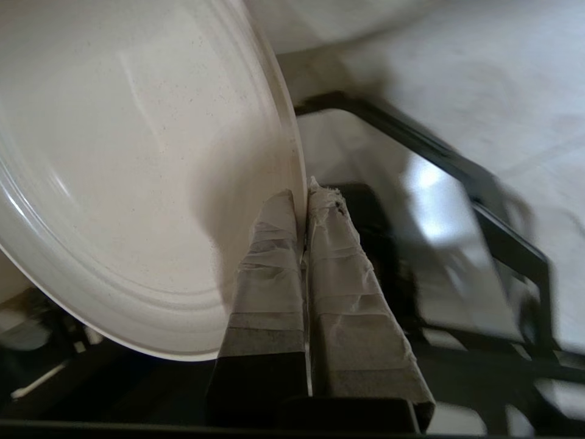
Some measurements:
- Estimate the camera's range to the point at (31, 198).
[A] 10.9 cm
[B] 20.6 cm
- [B]
- Next: the point at (545, 214) or the point at (186, 194), which is closer to the camera?
[A] the point at (545, 214)
[B] the point at (186, 194)
- [B]
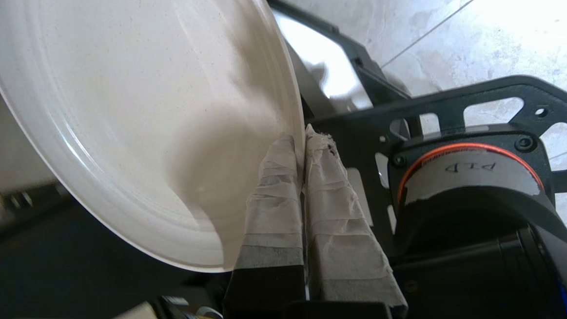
- Estimate the camera's range to the point at (150, 131).
[A] 10.2 cm
[B] 20.7 cm
[C] 42.4 cm
- [B]
- Next: the point at (97, 129) or the point at (518, 63), which is closer to the camera?
[A] the point at (518, 63)
[B] the point at (97, 129)
- [B]
